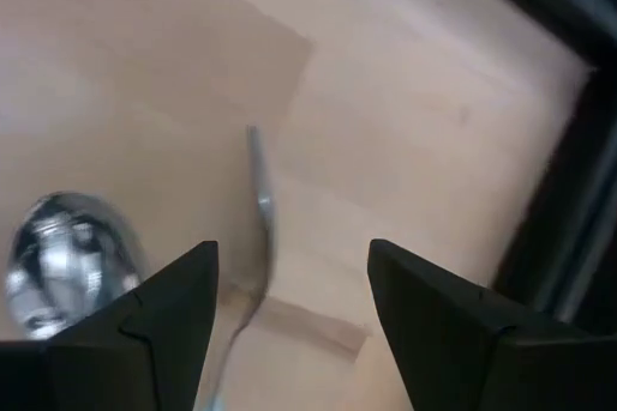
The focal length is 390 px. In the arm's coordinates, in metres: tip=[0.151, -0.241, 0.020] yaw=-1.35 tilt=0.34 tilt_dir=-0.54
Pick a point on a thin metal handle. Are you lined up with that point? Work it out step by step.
Thin metal handle: at (265, 205)
Going straight down, the gripper lands at: (275, 238)
Error right in the picture ≈ -0.004 m
Error up in the picture ≈ 0.012 m
Picture right, in the arm's axes = (cos(yaw), sin(yaw)) = (cos(-1.35), sin(-1.35)) = (0.219, -0.976)
Picture up, in the arm's axes = (-sin(yaw), cos(yaw)) = (0.976, 0.219)
Move = error right × picture right + error up × picture up = -0.004 × (0.219, -0.976) + 0.012 × (0.976, 0.219) = (0.011, 0.007) m
Target = tip + move = (0.151, -0.241) + (0.011, 0.007) = (0.162, -0.234) m
Length of the move = √(0.011² + 0.007²) = 0.013 m
Lined up (within 0.02 m)? 0.013 < 0.02, so yes
